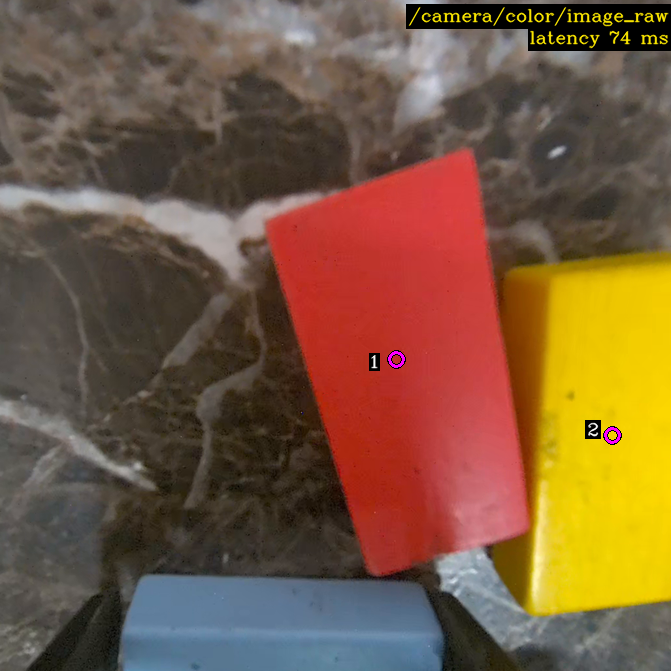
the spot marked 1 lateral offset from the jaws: right: 19 mm
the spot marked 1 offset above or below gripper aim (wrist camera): up: 59 mm
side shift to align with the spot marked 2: right: 55 mm
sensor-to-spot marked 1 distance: 66 mm
